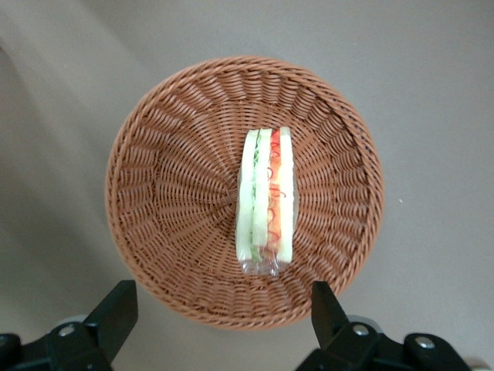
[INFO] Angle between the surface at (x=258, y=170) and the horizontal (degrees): 47
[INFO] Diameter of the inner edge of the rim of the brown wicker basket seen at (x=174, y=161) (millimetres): 273
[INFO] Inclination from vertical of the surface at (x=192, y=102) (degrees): 27
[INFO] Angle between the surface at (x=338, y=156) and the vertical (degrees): 24
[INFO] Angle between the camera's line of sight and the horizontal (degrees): 82
